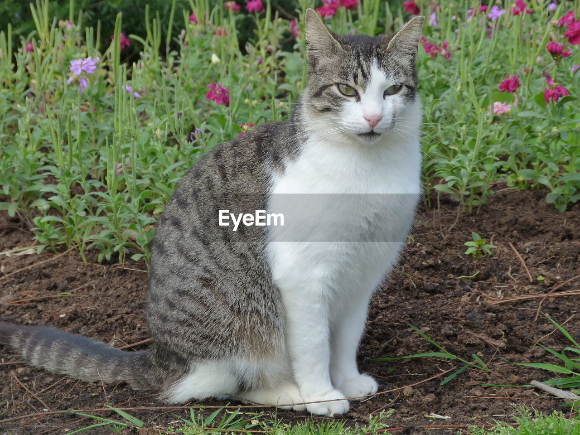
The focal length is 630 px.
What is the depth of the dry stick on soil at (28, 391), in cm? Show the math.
Endpoints: (10, 372), (50, 411)
Actual size ≈ 25.0 cm
Size in the image = √((50 − 10)² + (411 − 372)²) = 56 px
Depth = focal length × actual size / size in the image = 630 × 25.0 / 56 = 281.2 cm
